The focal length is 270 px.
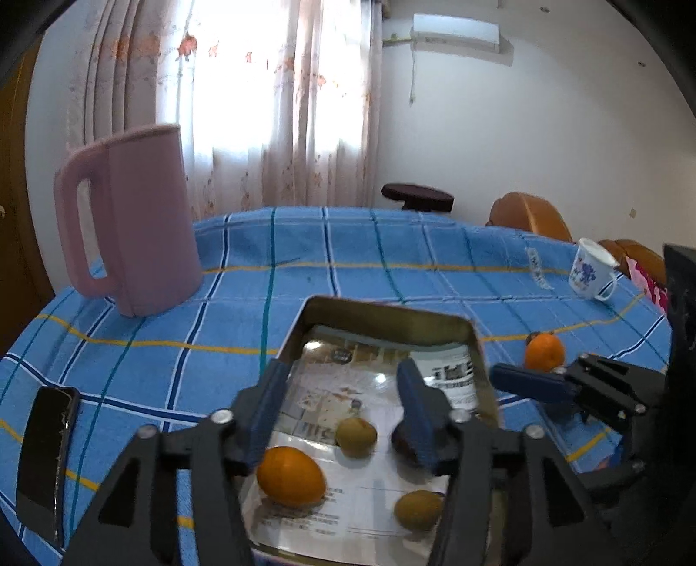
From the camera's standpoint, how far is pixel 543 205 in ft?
3.778

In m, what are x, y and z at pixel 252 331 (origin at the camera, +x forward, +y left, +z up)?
(0.249, 0.086, -0.033)

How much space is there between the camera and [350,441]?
0.142 m

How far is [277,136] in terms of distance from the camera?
1133 millimetres

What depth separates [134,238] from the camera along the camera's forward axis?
8.52 inches

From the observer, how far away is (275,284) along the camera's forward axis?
32.4cm

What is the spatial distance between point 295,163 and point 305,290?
1.267 m

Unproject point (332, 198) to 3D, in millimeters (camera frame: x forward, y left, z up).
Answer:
(1842, 60, 719)

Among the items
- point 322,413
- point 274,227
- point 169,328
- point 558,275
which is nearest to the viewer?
point 322,413

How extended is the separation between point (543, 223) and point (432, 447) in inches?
59.87

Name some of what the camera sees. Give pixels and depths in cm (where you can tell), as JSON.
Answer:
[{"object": "blue checked counter", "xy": [348, 244], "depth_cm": 38.1}, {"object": "white mug", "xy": [590, 272]}, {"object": "pink jug", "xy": [131, 222], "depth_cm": 20.7}, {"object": "metal tray", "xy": [383, 311], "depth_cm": 22.8}, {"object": "orange fruit", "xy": [290, 476], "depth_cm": 11.2}, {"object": "small green-brown fruit", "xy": [357, 436], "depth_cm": 14.1}]

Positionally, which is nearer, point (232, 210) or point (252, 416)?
point (252, 416)

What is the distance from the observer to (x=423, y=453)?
0.072 m

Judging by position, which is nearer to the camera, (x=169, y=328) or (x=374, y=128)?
(x=169, y=328)

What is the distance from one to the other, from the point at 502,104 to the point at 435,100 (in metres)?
0.648

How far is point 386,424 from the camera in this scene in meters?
0.175

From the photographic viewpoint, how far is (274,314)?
27.6 centimetres

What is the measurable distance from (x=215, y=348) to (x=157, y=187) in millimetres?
183
